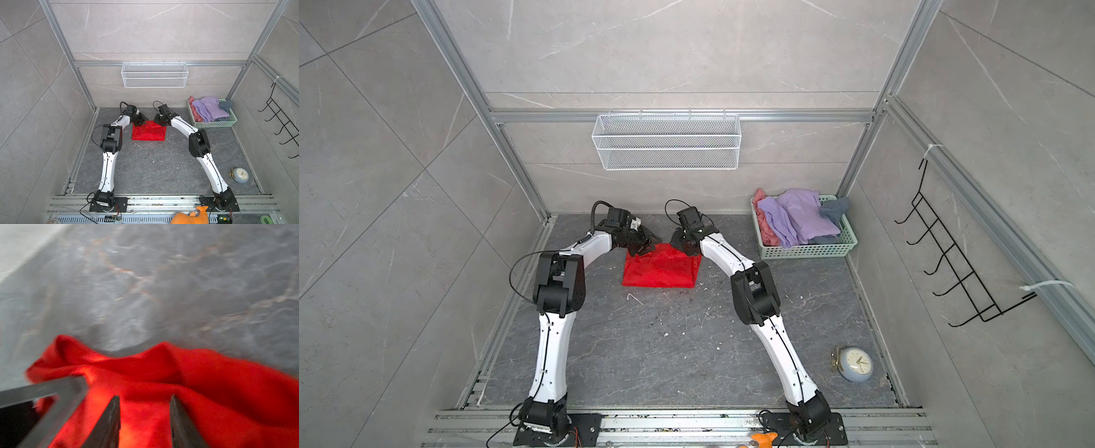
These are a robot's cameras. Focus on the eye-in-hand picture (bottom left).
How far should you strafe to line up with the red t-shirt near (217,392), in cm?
Maybe 4.5 cm to the right.

